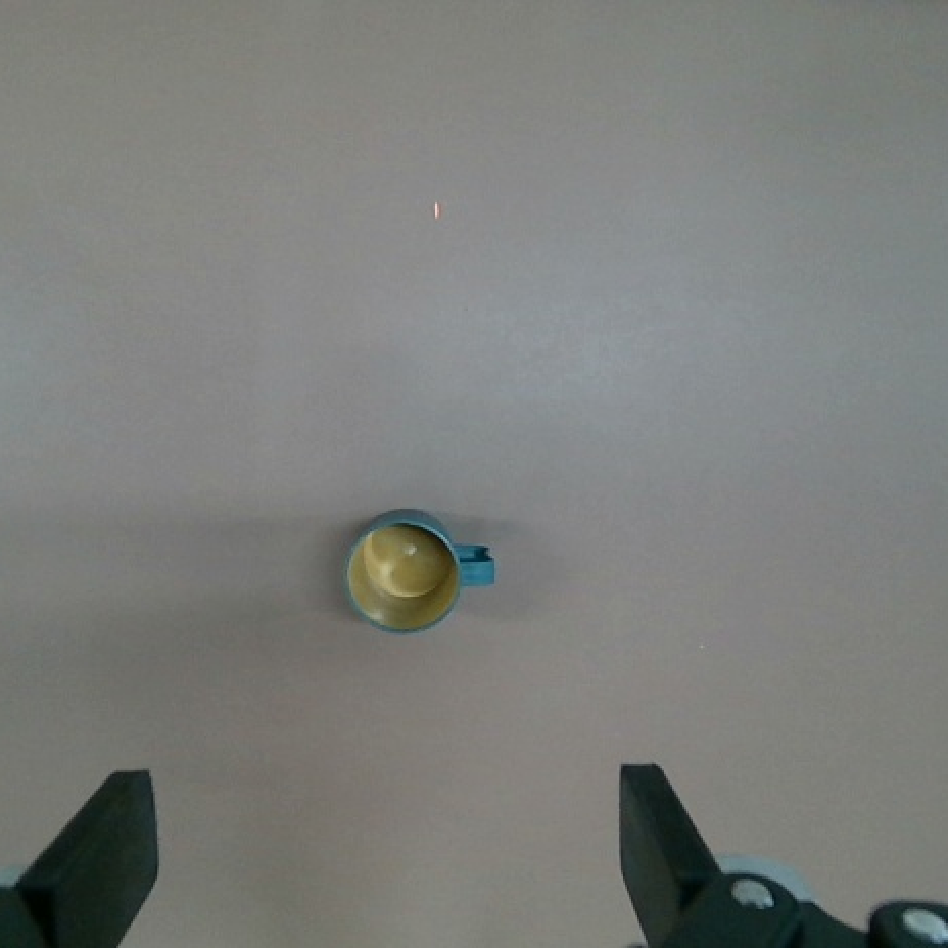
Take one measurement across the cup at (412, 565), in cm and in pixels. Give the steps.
Actual span ≈ 9.4 cm
Opposite edges: (354, 607), (450, 539)
Span in pixels = sqrt((450 - 354)^2 + (607 - 539)^2) = 118 px
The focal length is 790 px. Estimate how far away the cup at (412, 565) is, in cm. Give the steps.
Depth = focal length * actual span / span in pixels = 790 * 9.4 / 118 = 62.9 cm
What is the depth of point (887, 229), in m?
0.618
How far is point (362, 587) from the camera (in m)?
0.622
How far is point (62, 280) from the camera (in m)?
0.628
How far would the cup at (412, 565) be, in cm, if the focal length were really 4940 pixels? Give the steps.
Depth = focal length * actual span / span in pixels = 4940 * 9.4 / 118 = 393.5 cm
